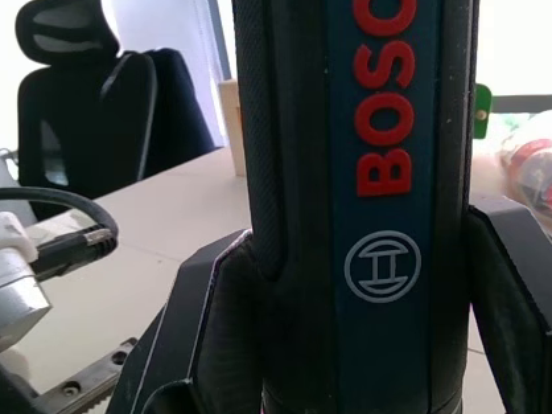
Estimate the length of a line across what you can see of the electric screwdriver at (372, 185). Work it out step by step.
Real size ≈ 3.2 cm
Endpoints: (248, 185), (466, 185)
Size in pixels = 466 - 248 = 218 px
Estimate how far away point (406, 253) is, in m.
0.075
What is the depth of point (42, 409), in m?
0.135
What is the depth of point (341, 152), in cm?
6.8
